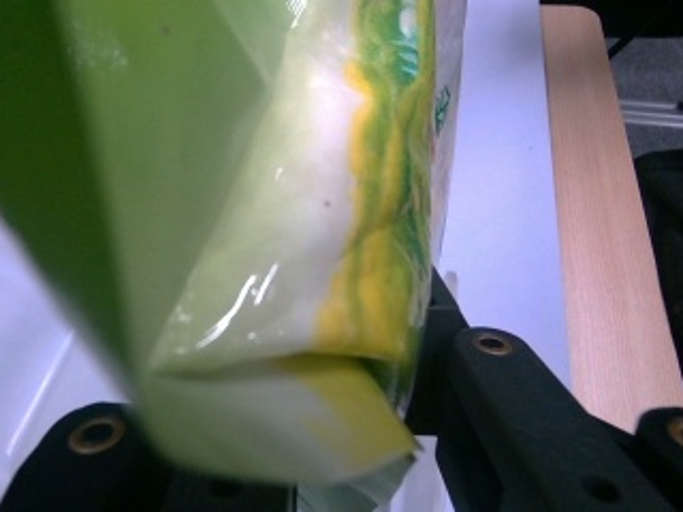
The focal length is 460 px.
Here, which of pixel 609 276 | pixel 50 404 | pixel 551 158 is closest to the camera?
pixel 50 404

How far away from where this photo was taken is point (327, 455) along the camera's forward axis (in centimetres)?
5.7

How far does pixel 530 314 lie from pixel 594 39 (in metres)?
0.348

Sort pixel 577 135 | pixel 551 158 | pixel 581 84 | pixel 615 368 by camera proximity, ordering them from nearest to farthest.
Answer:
pixel 615 368 < pixel 551 158 < pixel 577 135 < pixel 581 84

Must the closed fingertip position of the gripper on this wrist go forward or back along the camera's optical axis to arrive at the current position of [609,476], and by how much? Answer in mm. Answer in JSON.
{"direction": "back", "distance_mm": 65}

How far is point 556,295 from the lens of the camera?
0.971ft

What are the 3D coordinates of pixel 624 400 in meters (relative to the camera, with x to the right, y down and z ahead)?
(0.161, 0.083, 0.277)

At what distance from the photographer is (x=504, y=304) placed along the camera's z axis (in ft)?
0.963

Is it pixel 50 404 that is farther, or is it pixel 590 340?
pixel 590 340

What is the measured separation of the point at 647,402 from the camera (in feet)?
0.908

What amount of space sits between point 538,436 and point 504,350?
0.020m

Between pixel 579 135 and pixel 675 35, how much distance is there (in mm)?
1200

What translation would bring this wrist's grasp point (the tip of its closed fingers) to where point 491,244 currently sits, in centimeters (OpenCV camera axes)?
(10.0, -1.5, 20.5)

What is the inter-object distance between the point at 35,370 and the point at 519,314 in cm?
29.3

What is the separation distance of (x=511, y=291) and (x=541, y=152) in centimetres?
13.0

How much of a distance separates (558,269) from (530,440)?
278mm

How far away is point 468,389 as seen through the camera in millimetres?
67

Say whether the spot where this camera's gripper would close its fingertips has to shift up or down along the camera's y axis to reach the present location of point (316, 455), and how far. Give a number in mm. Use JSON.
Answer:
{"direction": "down", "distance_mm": 17}

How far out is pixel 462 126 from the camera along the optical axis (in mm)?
387

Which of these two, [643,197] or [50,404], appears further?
[643,197]

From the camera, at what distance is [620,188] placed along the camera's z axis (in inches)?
14.63

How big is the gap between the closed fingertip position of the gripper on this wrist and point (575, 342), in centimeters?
23.7

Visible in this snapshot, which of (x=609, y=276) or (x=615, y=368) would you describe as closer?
(x=615, y=368)

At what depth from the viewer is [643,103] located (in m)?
1.320

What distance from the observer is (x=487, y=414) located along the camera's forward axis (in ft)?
0.201

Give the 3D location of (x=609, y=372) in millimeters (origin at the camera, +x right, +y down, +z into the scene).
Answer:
(158, 69, 287)

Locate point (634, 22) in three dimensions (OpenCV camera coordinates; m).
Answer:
(0.762, -0.610, 1.264)
